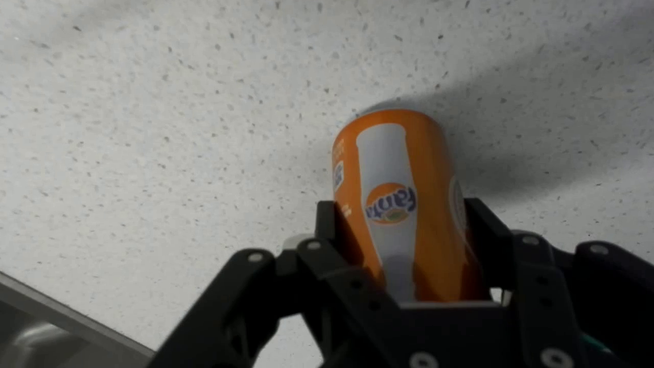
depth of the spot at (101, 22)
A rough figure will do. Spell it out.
one hundred fifty-three millimetres
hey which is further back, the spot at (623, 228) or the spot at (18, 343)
the spot at (18, 343)
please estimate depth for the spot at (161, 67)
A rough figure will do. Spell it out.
one hundred sixty-seven millimetres
